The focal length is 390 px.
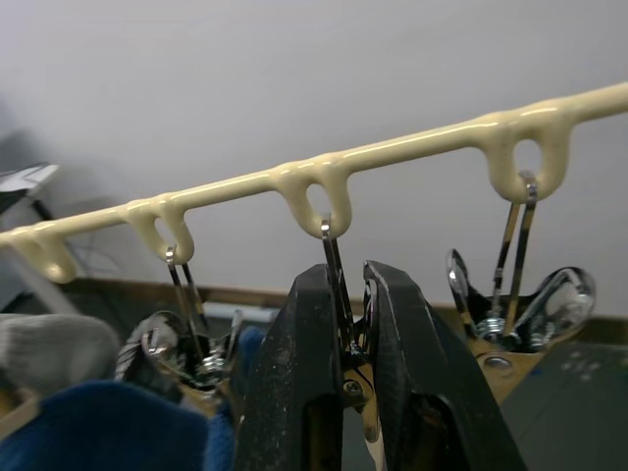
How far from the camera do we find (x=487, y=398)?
2.41 inches

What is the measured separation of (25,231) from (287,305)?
4.22 inches

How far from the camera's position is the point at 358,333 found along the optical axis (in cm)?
9.3

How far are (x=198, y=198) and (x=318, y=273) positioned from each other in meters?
0.046

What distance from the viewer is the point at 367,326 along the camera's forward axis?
0.090m

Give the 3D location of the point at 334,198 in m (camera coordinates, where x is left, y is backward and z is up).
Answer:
(-0.006, -0.101, 0.009)

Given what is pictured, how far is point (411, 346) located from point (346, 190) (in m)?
0.047

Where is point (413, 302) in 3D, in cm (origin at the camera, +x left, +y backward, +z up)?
(-2.0, -7.7, -1.4)

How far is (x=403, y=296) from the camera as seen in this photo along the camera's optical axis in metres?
0.080

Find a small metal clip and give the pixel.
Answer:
[343, 325]

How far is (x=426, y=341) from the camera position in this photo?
6.7 cm

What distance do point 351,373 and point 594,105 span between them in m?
0.087

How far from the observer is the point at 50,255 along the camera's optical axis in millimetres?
132

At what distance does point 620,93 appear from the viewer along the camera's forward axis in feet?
0.287

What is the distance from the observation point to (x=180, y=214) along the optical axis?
0.117m
